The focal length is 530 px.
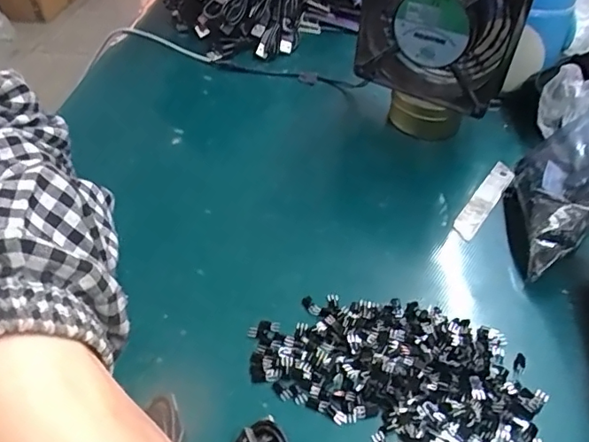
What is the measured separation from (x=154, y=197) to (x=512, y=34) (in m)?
0.49

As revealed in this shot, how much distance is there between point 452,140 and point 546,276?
5.60 inches

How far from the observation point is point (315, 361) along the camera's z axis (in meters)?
0.30

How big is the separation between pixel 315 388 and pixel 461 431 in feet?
0.26

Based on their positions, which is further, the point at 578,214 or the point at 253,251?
the point at 253,251

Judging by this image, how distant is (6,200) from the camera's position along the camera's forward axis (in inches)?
8.50

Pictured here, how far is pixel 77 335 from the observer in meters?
0.20

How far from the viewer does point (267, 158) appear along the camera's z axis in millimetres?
618

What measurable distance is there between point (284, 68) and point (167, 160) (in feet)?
0.75

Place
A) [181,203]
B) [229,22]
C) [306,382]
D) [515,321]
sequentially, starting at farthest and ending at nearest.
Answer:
1. [181,203]
2. [229,22]
3. [515,321]
4. [306,382]

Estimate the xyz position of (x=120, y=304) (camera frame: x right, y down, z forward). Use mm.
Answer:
(-79, 38, 238)

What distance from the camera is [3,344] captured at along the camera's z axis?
0.594 feet

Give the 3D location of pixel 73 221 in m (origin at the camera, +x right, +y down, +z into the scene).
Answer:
(-0.100, 0.000, 0.238)

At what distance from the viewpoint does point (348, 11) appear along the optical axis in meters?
0.58

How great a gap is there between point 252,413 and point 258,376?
0.068ft

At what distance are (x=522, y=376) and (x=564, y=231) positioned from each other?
99mm

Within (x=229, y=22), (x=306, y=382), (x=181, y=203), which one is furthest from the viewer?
(x=181, y=203)

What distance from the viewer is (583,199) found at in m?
0.33

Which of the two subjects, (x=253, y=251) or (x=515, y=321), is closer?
(x=515, y=321)

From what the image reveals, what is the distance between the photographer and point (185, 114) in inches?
25.25

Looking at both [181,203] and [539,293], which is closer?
[539,293]

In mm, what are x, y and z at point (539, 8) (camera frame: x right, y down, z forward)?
(195, -169, 424)

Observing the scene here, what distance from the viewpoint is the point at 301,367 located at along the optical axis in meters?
0.30
